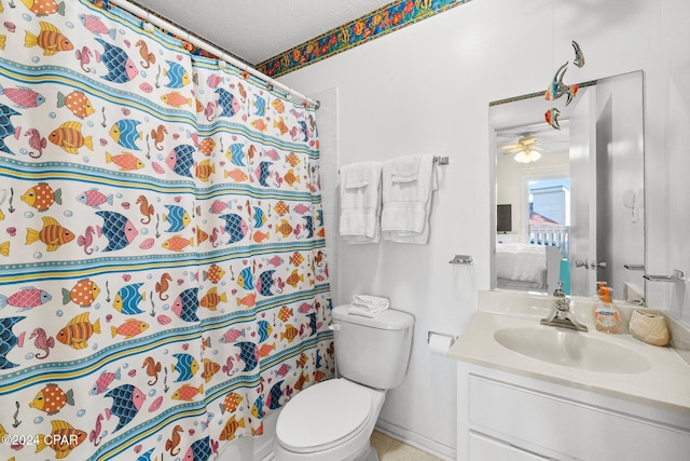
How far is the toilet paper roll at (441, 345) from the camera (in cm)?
140.5
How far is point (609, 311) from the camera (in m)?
1.12
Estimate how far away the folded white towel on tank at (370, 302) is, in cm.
159.9
